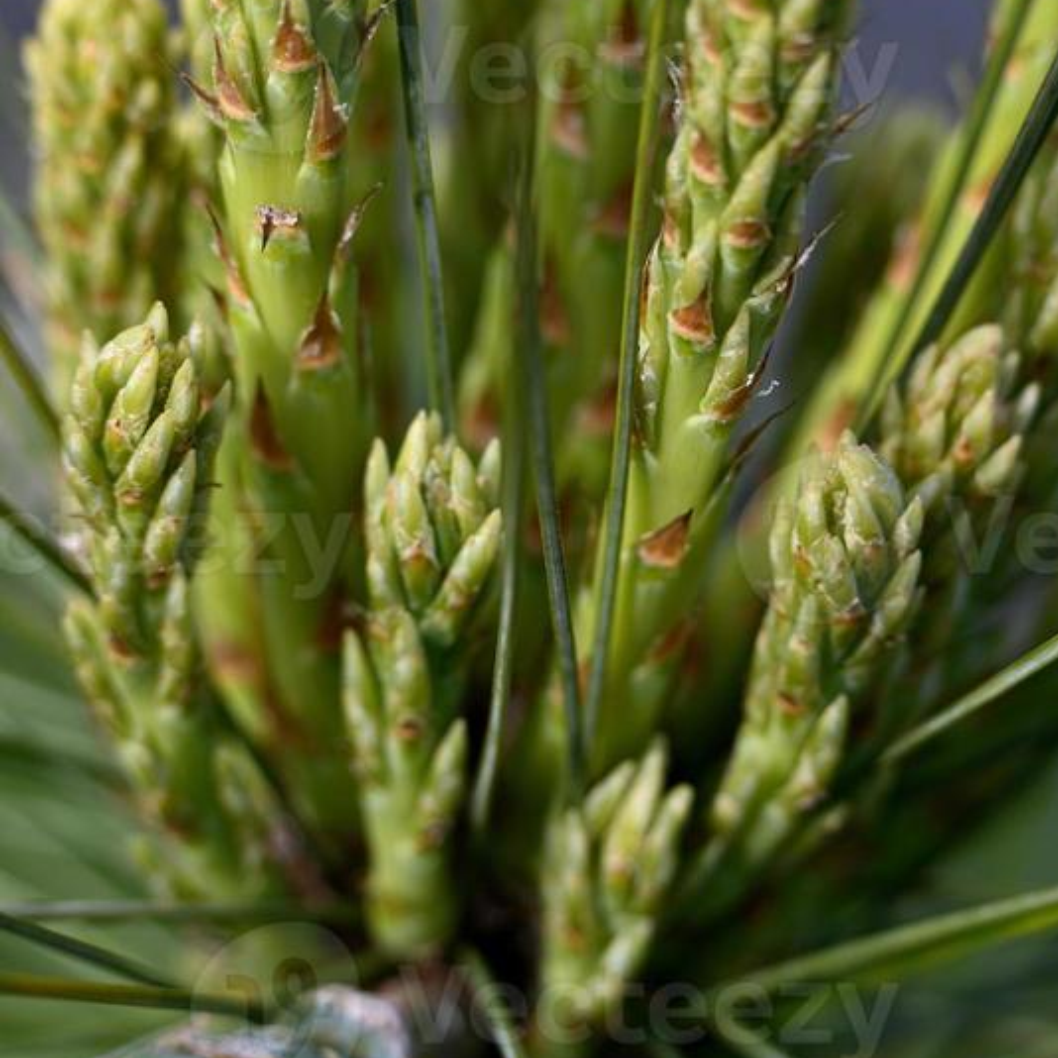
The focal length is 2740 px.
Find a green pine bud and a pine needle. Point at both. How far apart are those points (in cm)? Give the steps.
Green pine bud: pixel (419, 676), depth ≈ 19.2 cm
Pine needle: pixel (419, 131), depth ≈ 17.4 cm
Offset in the image plane ≈ 3.5 cm
Depth offset = 19.2 − 17.4 = 1.8 cm
Total distance = √(offset in the image plane² + depth offset²) = √(3.5² + 1.8²) = 3.9 cm
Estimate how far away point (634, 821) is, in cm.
19.7
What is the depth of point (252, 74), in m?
0.180
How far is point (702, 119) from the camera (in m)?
0.177
